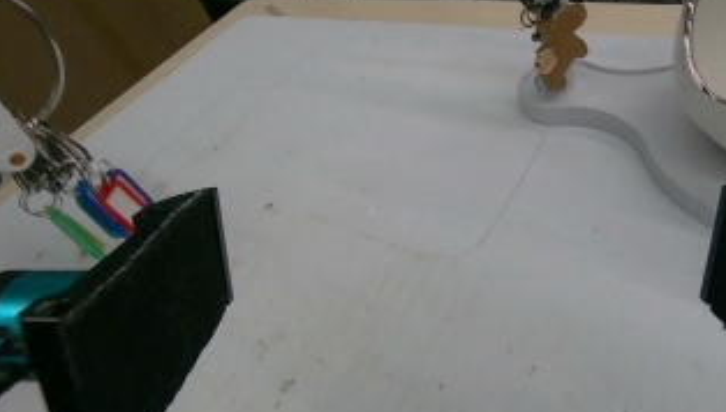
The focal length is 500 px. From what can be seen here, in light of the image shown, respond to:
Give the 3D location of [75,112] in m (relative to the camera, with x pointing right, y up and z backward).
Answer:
(-0.981, 0.324, -1.805)

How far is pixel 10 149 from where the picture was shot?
27.9cm

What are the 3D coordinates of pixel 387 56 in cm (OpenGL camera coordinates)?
(2.3, 14.0, -46.7)

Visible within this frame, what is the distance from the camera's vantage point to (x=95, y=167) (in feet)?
1.038

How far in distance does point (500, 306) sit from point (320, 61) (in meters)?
0.338

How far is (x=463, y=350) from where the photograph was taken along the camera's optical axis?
250mm

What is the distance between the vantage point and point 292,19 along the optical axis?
599mm

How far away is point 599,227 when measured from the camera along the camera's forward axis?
26.7cm

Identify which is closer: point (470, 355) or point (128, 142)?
point (470, 355)

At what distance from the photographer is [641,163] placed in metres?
0.285

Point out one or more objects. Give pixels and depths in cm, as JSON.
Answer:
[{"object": "little gingerbread-man charm", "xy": [556, 40], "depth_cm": 29.5}]

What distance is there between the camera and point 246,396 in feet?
0.912

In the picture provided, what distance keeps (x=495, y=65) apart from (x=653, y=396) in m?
0.277

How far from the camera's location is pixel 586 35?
38.5 centimetres

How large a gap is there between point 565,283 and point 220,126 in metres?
0.352

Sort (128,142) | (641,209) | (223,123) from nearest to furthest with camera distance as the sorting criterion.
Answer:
(641,209) → (223,123) → (128,142)

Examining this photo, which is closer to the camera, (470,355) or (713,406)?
(713,406)

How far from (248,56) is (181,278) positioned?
530 mm
